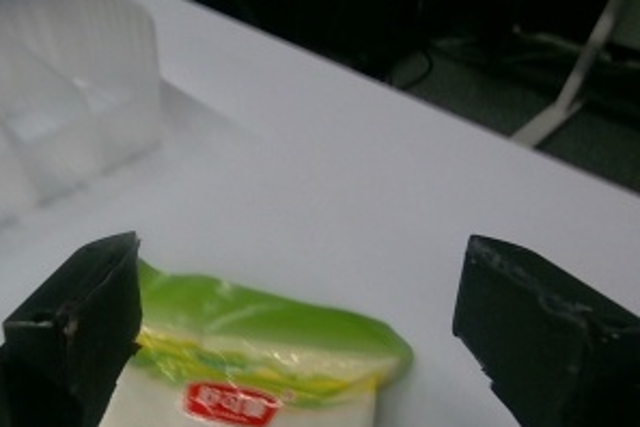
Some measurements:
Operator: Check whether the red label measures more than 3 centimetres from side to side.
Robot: Nope.
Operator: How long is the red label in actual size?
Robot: 4.0 centimetres.
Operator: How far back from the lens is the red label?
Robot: 20.9 centimetres.
